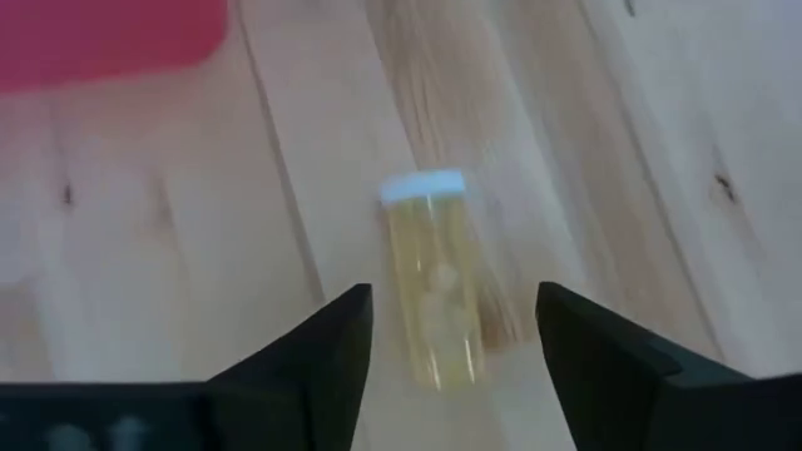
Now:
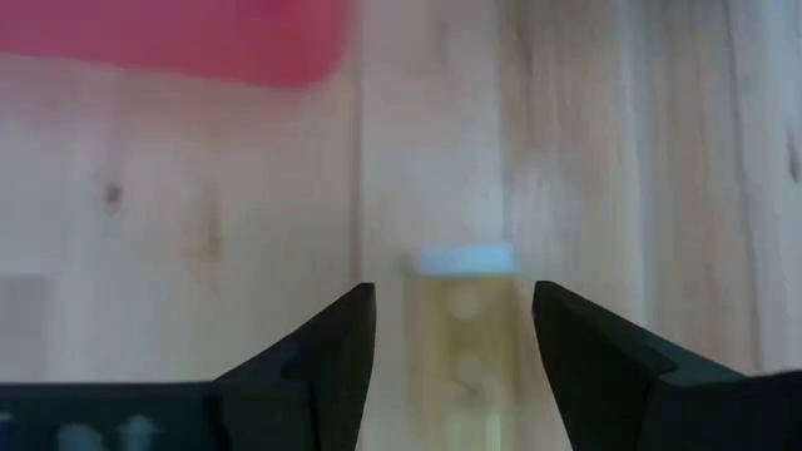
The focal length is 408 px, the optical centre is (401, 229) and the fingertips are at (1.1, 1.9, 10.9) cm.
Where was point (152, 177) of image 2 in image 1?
[97, 171]
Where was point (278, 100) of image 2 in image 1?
[183, 80]
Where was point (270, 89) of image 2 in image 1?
[173, 72]
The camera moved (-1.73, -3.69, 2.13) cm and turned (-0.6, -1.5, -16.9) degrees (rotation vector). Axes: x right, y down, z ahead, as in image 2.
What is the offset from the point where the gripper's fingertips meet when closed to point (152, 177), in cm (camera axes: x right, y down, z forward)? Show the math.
In image 1: (97, 171)
Lens distortion: small
Without the rotation = (97, 171) rotated by (0.6, 1.5, 16.9) degrees = (142, 85)
Parallax in y = 85 - 177 = -92 px
Pixels from centre = 85 - 229 = -144 px
Depth = (focal length * move down - pixels from centre * move ahead) / parallax = (408 * (-3.69) - (-144) * 2.13) / (-92) = (-1505.52 - (-306.72)) / (-92) = -1198.8 / (-92) = 13.0 cm
Right of the camera = (x - centre x) * depth / focal length = (152 - 401) * 13.0 / 408 = -7.9 cm
Down from the camera = (y - centre y) * depth / focal length = (177 - 229) * 13.0 / 408 = -1.7 cm
Offset = (right, down, depth) - fingertips = (-7.9, -1.7, 13.0) - (1.1, 1.9, 10.9) = (-9.0, -3.6, 2.1) cm
Between the fingers? no
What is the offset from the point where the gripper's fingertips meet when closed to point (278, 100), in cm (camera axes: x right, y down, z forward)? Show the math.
In image 1: (183, 80)
Lens distortion: small
Without the rotation = (183, 80) rotated by (0.6, 1.5, 16.9) degrees = (248, 22)
Parallax in y = 22 - 100 = -78 px
Pixels from centre = 22 - 229 = -207 px
Depth = (focal length * move down - pixels from centre * move ahead) / parallax = (408 * (-3.69) - (-207) * 2.13) / (-78) = (-1505.52 - (-440.91)) / (-78) = -1064.61 / (-78) = 13.6 cm
Right of the camera = (x - centre x) * depth / focal length = (278 - 401) * 13.6 / 408 = -4.1 cm
Down from the camera = (y - centre y) * depth / focal length = (100 - 229) * 13.6 / 408 = -4.3 cm
Offset = (right, down, depth) - fingertips = (-4.1, -4.3, 13.6) - (1.1, 1.9, 10.9) = (-5.2, -6.2, 2.7) cm
Between the fingers? no
